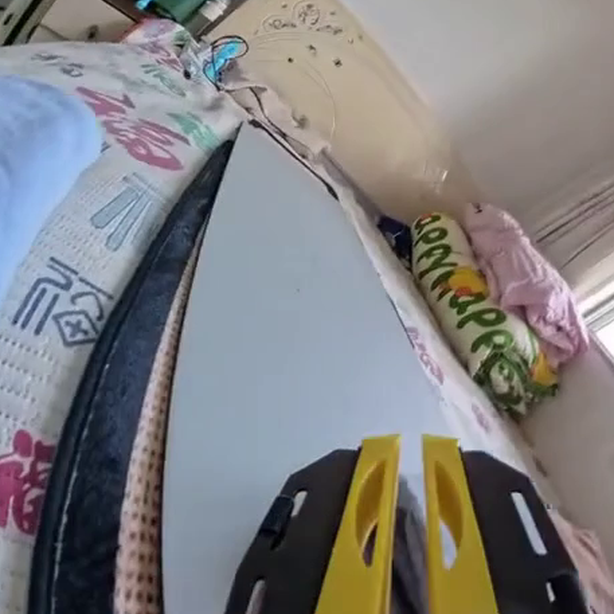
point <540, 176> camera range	2.285 m
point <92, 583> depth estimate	0.130 m
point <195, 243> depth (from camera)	0.429 m
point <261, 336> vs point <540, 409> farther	point <540, 409>
